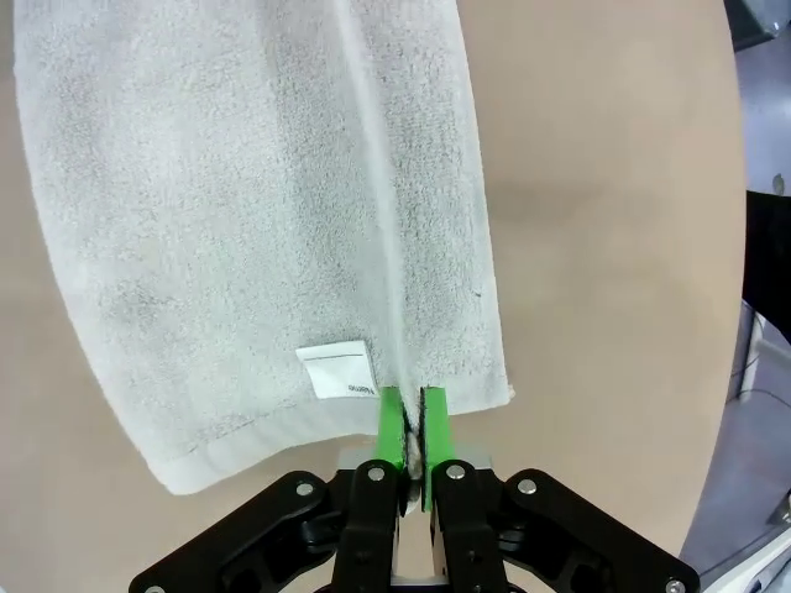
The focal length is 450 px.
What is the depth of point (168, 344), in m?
0.172
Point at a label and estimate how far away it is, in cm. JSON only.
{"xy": [336, 368], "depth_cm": 18.5}
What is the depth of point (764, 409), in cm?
126.3
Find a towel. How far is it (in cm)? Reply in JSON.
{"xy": [236, 222], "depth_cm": 16.2}
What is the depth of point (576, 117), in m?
0.169
